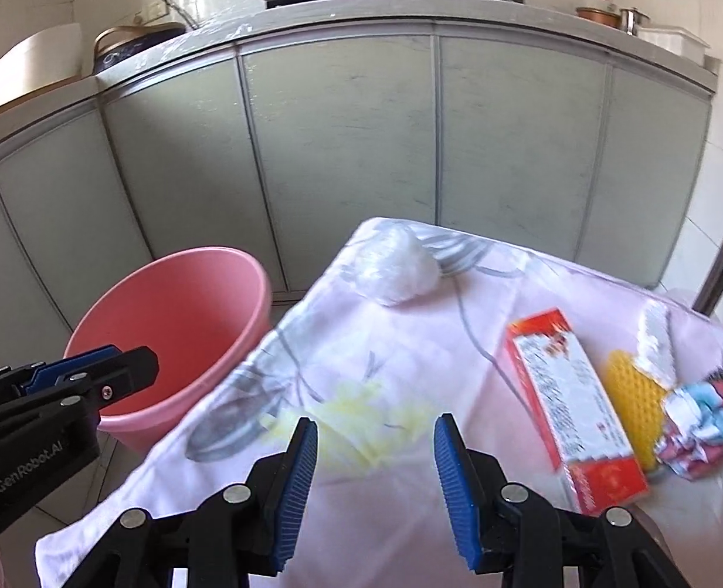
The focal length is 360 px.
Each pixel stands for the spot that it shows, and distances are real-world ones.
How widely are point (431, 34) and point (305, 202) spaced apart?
467mm

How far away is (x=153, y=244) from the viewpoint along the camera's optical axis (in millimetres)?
879

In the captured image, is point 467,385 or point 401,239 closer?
point 467,385

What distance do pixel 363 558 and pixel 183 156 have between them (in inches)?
33.51

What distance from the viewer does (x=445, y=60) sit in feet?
1.947

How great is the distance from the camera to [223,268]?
14.40 inches

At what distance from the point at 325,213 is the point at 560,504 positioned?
76.9cm

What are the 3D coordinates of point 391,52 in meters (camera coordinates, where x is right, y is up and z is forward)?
(0.052, 0.477, 0.592)

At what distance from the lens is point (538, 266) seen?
0.288m

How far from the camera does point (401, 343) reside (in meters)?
0.252

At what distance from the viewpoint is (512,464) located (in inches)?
6.80

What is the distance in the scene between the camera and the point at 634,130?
24.16 inches

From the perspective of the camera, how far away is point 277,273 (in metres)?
0.941

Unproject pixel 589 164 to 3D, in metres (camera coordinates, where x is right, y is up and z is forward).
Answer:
(0.530, 0.323, 0.694)

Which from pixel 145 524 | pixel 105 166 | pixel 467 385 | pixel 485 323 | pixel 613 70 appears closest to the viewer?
pixel 145 524

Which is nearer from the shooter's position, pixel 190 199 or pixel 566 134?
pixel 566 134

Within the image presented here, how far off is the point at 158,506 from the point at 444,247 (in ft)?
0.987

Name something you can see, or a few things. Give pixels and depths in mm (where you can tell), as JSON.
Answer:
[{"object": "crumpled wrapper", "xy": [695, 422]}, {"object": "yellow foam net", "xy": [628, 398]}, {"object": "white plastic wad", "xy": [397, 269], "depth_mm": 257}]
